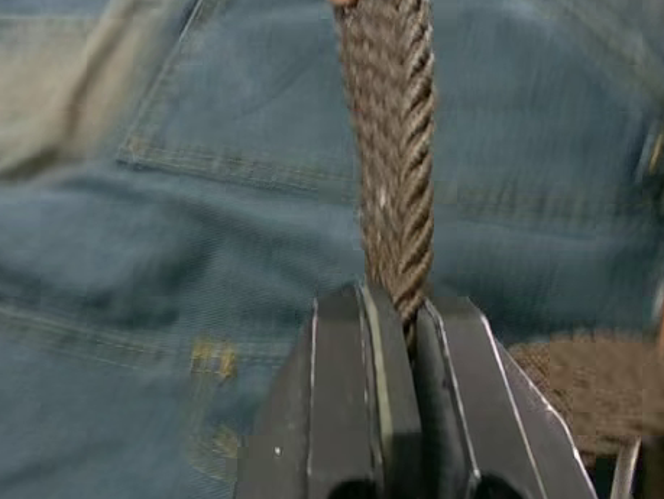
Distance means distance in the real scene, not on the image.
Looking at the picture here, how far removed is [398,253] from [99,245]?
0.154 meters

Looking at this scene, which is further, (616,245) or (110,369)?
(110,369)

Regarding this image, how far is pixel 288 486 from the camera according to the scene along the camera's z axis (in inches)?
2.29

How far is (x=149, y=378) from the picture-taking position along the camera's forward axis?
0.612 ft

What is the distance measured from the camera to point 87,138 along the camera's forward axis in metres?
0.254

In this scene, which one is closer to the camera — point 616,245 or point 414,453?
point 414,453

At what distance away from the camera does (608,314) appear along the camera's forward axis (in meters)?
0.147

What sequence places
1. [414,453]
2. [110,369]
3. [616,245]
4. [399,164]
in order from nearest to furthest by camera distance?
1. [414,453]
2. [399,164]
3. [616,245]
4. [110,369]

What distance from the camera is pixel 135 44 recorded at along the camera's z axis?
28.0cm

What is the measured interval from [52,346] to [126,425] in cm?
4.7

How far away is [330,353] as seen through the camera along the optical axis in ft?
0.234

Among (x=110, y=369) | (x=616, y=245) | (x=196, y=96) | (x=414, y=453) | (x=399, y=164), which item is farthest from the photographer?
(x=196, y=96)

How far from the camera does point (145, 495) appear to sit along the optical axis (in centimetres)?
16.6

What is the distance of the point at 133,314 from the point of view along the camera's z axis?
0.197 meters

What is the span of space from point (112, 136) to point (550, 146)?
178 millimetres

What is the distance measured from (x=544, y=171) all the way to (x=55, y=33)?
27.0cm

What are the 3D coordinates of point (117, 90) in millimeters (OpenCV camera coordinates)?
(-97, -72, 267)

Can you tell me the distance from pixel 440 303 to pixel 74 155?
21.6 cm

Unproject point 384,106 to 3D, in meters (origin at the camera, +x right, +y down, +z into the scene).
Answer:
(0.009, -0.023, 0.094)

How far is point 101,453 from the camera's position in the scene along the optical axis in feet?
0.586

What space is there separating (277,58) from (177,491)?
0.562ft

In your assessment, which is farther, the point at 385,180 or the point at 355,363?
the point at 385,180

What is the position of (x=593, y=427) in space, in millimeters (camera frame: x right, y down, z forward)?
(40, 27, 84)
